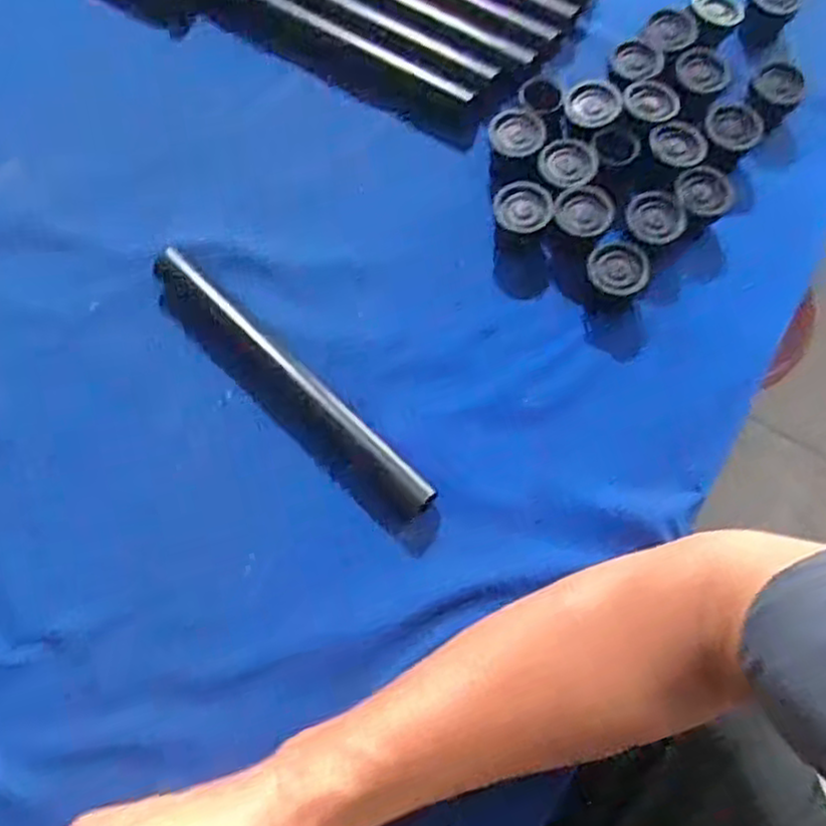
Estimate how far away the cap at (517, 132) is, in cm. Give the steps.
Edge pixels: (487, 132), (547, 132)
Real size: about 3.8 cm
Size in the image = 547 - 487 = 60 px
Focal length: about 740 px
Distance from the camera = focal length * real size / size in the image = 740 * 3.8 / 60 = 46.9 cm
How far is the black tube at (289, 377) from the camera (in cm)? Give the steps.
Edge pixels: (154, 268), (420, 513)
Real size: about 21.2 cm
Size in the image = sqrt((420 - 154)^2 + (513 - 268)^2) = 362 px
Distance from the camera = focal length * real size / size in the image = 740 * 21.2 / 362 = 43.3 cm
